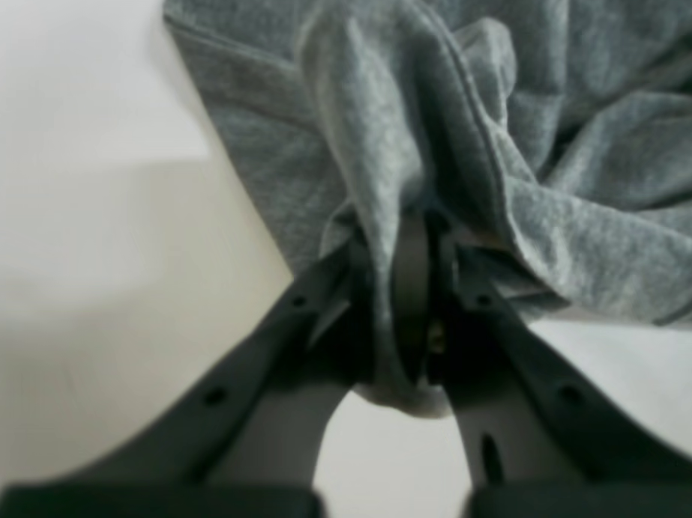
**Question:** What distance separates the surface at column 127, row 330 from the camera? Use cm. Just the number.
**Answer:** 22.3

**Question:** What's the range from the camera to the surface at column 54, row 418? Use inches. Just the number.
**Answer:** 9.5

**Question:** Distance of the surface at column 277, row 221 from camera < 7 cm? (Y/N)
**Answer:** N

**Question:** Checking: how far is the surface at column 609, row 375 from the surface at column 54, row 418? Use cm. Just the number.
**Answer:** 28.3

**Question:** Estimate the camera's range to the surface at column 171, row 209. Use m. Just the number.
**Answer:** 0.212

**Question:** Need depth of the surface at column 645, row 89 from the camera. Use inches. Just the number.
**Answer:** 5.7

